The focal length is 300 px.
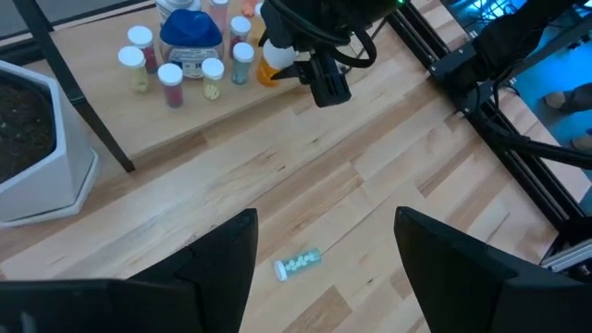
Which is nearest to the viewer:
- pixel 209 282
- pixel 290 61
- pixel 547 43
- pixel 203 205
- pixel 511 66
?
pixel 209 282

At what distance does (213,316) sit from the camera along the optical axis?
2.61 inches

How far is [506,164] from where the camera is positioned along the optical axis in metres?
0.608

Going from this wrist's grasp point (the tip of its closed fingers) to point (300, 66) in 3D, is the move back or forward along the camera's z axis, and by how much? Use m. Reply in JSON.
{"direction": "forward", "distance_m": 0.247}

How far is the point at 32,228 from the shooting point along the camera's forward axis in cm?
34.8

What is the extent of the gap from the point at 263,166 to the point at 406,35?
441mm

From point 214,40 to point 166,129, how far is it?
0.127m

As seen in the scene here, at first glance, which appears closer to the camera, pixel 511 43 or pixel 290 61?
pixel 290 61

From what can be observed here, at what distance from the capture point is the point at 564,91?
218.3cm

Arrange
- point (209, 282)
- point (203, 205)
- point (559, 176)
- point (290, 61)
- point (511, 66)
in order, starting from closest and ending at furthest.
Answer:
point (209, 282), point (290, 61), point (203, 205), point (511, 66), point (559, 176)

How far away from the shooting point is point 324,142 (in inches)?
19.78

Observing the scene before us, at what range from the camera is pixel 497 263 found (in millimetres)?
64

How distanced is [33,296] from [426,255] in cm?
8.3

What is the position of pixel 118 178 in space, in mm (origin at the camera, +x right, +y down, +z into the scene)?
(-237, 11, 392)

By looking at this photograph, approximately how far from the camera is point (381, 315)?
1.430ft

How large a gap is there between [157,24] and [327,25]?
0.884ft

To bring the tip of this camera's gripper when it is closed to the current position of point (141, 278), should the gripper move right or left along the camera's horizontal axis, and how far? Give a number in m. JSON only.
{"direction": "left", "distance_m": 0.042}

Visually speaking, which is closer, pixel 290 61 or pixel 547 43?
pixel 290 61

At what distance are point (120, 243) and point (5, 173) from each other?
0.150m

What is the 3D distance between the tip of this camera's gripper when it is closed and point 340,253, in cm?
35.9

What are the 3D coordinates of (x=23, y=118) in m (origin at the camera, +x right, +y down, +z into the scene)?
(-0.250, -0.046, 0.270)

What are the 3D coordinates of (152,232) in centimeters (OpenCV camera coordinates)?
(-18.9, 8.1, 38.3)

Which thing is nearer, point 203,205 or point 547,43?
point 203,205

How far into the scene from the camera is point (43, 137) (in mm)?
270

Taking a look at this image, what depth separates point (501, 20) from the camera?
48.9cm

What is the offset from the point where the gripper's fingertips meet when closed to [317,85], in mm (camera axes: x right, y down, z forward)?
(11, -114, 229)

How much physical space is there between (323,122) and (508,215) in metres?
0.401
